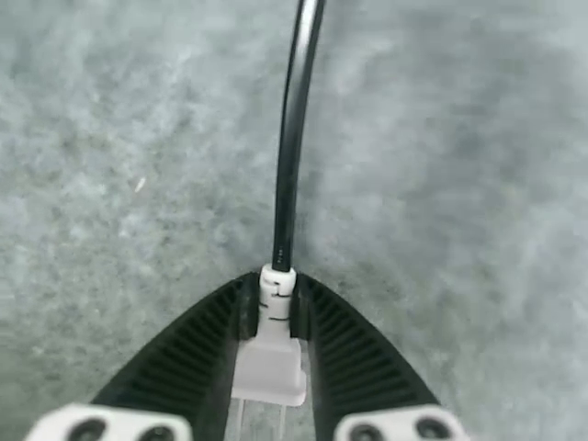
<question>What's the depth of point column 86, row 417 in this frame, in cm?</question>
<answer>7.2</answer>
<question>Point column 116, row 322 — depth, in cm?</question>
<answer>12.2</answer>
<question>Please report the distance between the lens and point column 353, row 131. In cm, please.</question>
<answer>11.3</answer>
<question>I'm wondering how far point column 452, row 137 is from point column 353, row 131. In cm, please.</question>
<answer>3.0</answer>
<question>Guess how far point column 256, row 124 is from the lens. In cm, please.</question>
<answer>10.7</answer>
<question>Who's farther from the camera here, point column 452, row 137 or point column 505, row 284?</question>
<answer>point column 505, row 284</answer>
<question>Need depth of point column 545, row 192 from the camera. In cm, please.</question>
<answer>13.2</answer>
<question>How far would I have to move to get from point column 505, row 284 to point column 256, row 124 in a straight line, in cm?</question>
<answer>10.2</answer>
